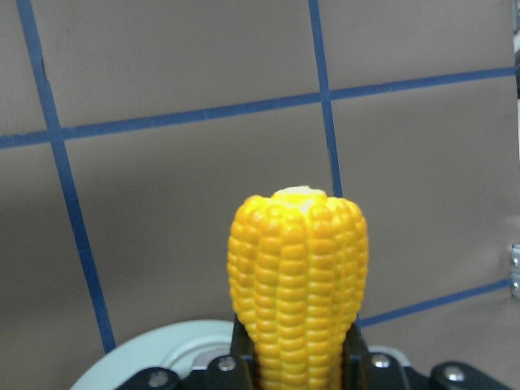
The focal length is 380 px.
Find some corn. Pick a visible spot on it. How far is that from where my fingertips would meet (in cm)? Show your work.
Where the fingertips would meet: pixel (291, 331), depth ≈ 16.0 cm
Corn: pixel (298, 241), depth ≈ 11.4 cm
Forward = object depth − fingertip depth = 11.4 − 16.0 = -4.6 cm
Right of the fingertips ≈ -0.1 cm
Down from the fingertips ≈ -4.4 cm
Straight-line distance = √(forward² + right² + down²) = √((-4.6)² + (-0.1)² + (-4.4)²) = 6.4 cm
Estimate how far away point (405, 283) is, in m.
0.409
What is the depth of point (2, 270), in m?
0.302
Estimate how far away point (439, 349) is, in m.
0.432
